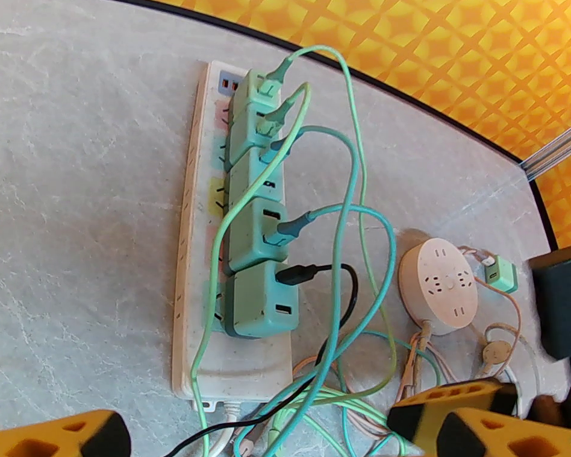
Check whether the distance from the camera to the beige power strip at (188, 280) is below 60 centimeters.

yes

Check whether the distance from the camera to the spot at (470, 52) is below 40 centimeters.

no

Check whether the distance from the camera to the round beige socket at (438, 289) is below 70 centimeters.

yes

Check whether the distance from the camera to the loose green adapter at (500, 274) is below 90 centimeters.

yes

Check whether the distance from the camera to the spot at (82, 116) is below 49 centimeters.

yes

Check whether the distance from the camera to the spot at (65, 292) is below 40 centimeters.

yes

